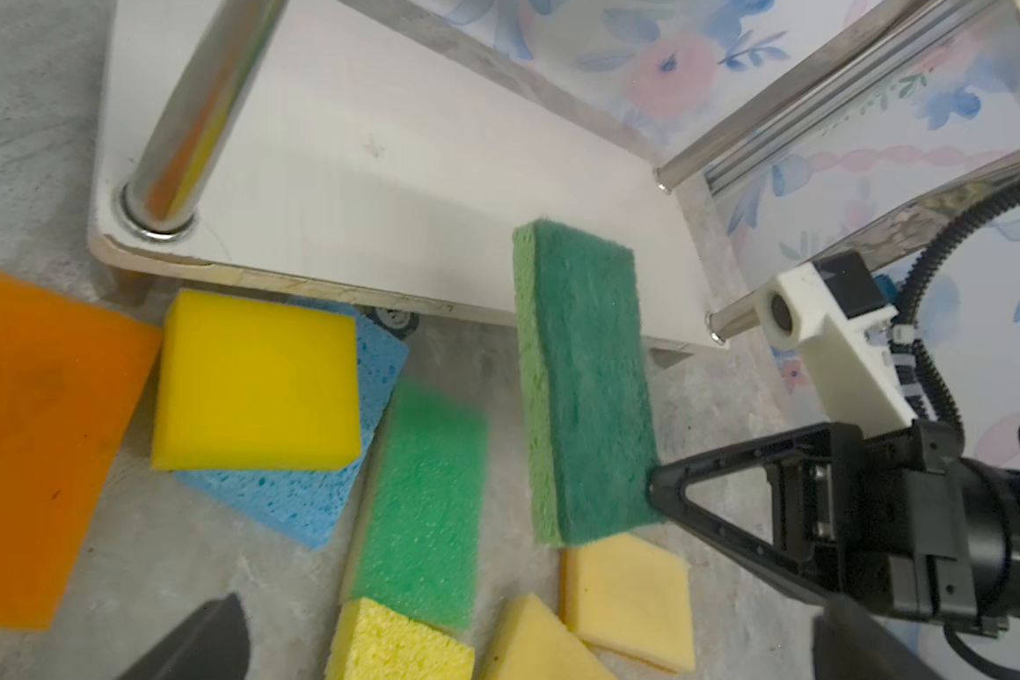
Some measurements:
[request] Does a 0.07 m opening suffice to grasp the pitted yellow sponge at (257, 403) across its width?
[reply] No
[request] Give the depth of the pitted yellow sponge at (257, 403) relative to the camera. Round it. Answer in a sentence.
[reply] The camera is separated from the pitted yellow sponge at (257, 403) by 0.27 m.
